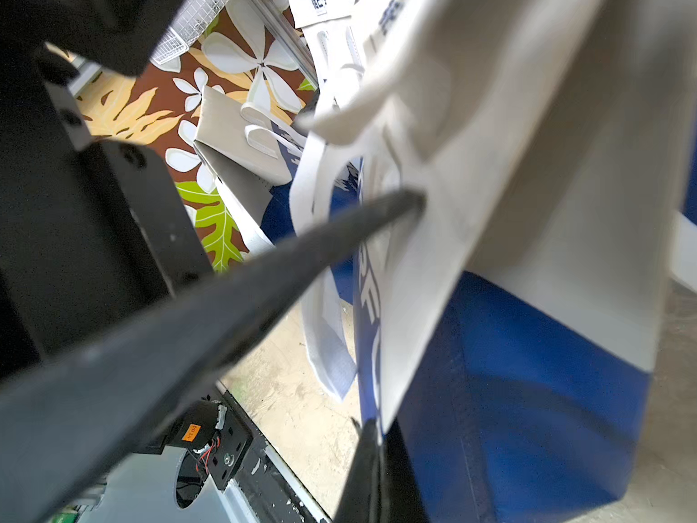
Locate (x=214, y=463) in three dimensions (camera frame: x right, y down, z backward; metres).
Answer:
(-0.190, 0.272, -0.461)

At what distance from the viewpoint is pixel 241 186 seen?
28.3 centimetres

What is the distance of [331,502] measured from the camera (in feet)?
1.05

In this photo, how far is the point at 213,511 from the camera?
42.5 centimetres

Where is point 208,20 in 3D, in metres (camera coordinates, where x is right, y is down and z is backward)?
(-0.244, -0.400, -0.566)

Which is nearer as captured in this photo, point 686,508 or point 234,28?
point 686,508

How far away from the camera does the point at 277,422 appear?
429 mm

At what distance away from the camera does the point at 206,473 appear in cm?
47.2

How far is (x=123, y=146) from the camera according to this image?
0.10 m

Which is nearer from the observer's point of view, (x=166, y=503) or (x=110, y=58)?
(x=110, y=58)

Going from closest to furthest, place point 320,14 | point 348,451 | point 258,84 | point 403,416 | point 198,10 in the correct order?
point 403,416 < point 320,14 < point 348,451 < point 198,10 < point 258,84

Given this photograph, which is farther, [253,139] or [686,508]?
[253,139]

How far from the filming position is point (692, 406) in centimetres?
17.7

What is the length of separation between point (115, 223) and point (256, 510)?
0.41 m

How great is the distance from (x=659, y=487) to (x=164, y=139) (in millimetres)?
858

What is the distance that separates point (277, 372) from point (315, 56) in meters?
0.40

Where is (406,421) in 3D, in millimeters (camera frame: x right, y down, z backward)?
(16, 40, -82)

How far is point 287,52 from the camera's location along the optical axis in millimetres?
831

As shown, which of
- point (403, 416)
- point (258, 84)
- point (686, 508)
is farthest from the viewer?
point (258, 84)

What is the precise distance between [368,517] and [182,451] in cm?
61.2

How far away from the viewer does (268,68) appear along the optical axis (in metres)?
0.81

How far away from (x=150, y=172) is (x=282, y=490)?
385 mm

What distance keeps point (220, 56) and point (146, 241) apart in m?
0.81
